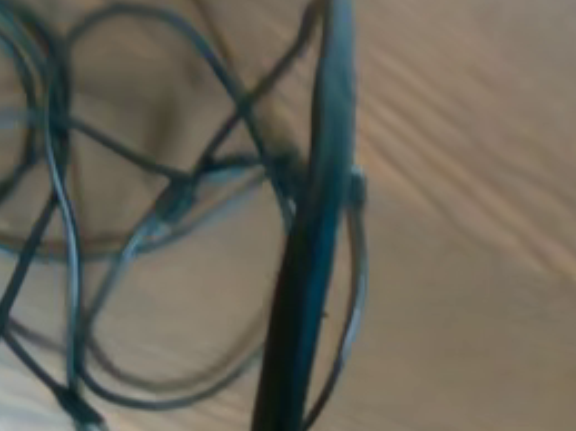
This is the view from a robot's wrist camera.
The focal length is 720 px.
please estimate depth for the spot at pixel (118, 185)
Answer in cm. Around 35.0 cm.
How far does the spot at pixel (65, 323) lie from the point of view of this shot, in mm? Around 336 mm.
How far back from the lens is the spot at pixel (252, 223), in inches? Around 15.1 in.
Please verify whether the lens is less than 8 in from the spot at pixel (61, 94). No.
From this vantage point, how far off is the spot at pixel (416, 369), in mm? Around 432 mm.
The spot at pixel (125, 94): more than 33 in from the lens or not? No.
